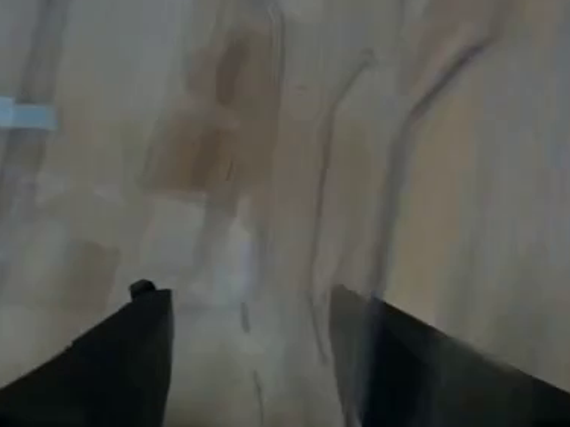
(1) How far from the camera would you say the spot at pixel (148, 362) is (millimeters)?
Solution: ~76 mm
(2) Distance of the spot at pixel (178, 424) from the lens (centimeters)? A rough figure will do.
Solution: ~23 cm
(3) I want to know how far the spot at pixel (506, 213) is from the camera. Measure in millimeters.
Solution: ~226 mm
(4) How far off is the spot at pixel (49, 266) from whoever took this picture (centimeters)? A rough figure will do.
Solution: ~20 cm
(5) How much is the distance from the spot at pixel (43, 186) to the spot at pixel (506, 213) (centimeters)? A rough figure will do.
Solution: ~20 cm
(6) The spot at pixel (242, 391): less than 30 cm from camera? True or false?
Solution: true
